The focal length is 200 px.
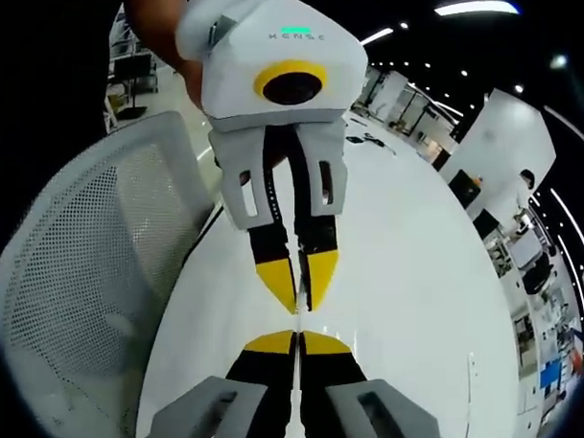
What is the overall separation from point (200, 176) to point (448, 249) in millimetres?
687

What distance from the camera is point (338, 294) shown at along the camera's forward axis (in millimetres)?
269

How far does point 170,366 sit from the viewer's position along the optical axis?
0.445 ft

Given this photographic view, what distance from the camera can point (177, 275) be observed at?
0.760ft

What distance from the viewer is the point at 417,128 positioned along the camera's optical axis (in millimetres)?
4696

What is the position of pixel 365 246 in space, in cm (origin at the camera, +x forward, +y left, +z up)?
(35.8, -13.8, -5.1)

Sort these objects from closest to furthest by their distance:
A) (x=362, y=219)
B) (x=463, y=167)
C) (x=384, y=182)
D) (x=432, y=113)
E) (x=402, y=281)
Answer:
(x=402, y=281)
(x=362, y=219)
(x=384, y=182)
(x=463, y=167)
(x=432, y=113)

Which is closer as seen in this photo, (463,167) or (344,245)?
(344,245)

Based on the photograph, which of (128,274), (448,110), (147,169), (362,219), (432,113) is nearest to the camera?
(128,274)

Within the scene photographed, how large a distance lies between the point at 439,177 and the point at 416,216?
0.981 m

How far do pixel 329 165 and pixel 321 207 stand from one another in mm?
27

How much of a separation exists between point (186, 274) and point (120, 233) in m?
0.096

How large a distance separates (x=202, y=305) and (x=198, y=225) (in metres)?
0.129

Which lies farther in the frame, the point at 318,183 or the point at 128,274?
the point at 128,274

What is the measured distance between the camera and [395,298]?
298mm

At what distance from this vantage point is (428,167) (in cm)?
118.4

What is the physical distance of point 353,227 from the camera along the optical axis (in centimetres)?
38.3

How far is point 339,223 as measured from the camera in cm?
37.5

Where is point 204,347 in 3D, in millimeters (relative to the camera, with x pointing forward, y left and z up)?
(165, 92, -132)

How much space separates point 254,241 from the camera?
122 millimetres

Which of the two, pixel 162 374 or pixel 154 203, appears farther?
pixel 154 203

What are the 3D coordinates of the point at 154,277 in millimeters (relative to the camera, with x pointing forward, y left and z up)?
(200, 169, -68)

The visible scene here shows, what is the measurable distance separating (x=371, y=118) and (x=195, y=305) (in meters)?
5.925
